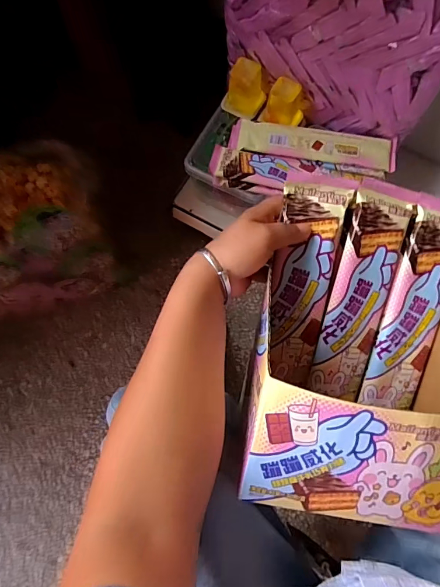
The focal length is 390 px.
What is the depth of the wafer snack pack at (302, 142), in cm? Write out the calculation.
Endpoints: (230, 133), (395, 156)
Real size ≈ 27.8 cm
Size in the image = √((395 - 230)² + (156 - 133)²) = 167 px
Depth = focal length · real size / size in the image = 390 · 27.8 / 167 = 64.9 cm
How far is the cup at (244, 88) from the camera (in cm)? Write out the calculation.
Endpoints: (244, 57), (244, 118)
Real size ≈ 10.5 cm
Size in the image = 118 - 57 = 61 px
Depth = focal length · real size / size in the image = 390 · 10.5 / 61 = 67.1 cm
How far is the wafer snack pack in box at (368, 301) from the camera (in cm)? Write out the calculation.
Endpoints: (389, 184), (330, 396)
Real size ≈ 21.4 cm
Size in the image = √((389 - 330)² + (396 - 184)²) = 220 px
Depth = focal length · real size / size in the image = 390 · 21.4 / 220 = 37.9 cm
